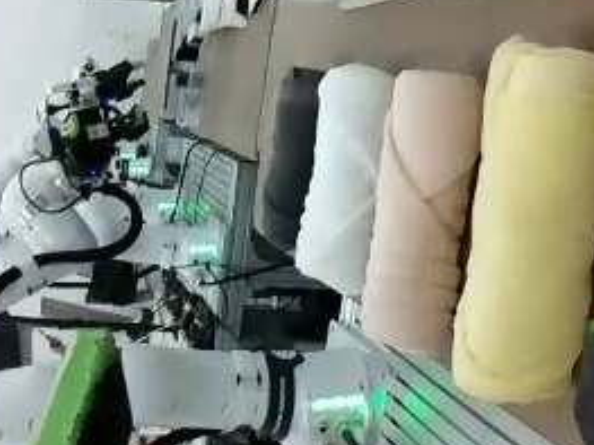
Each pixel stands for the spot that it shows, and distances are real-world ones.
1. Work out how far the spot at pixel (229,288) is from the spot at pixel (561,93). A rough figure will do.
Looks like 1.83 m.
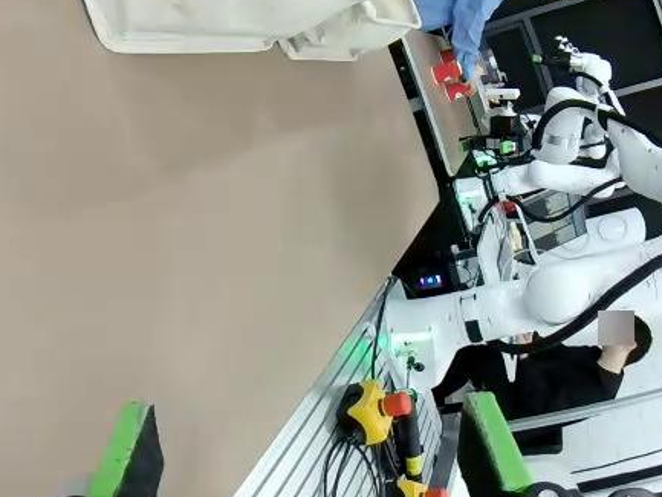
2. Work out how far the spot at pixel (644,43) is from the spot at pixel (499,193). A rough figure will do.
Looks like 2.92 m.
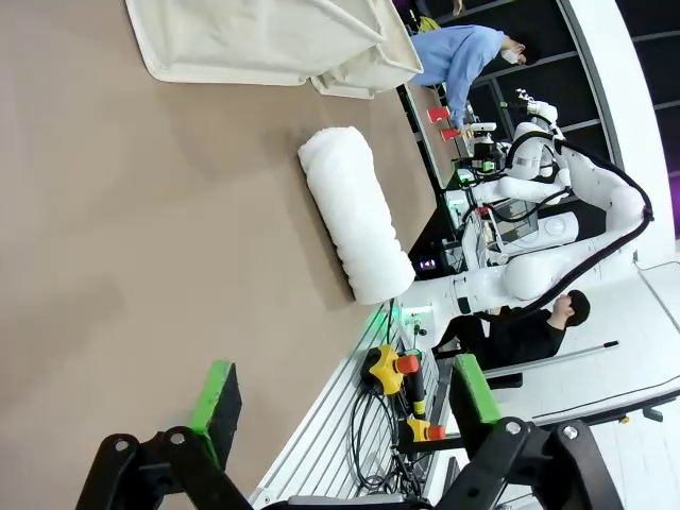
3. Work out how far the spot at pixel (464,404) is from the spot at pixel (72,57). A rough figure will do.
Looks like 0.31 m.
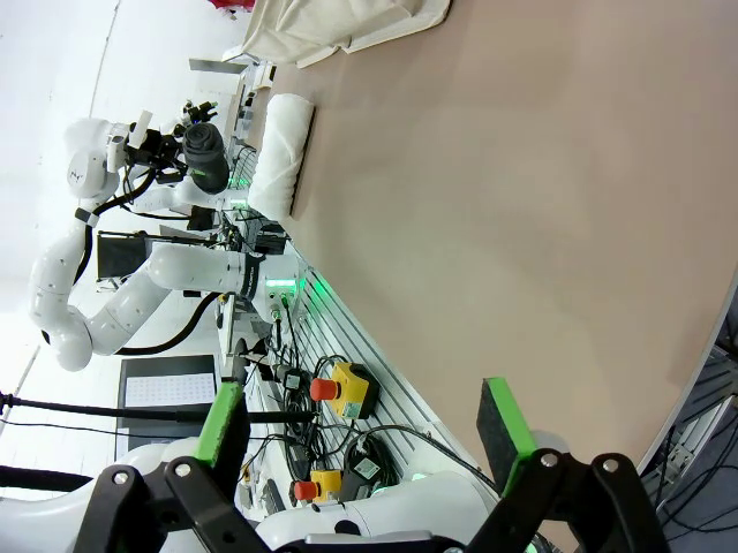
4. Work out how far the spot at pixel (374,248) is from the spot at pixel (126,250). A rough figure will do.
Looks like 2.42 m.
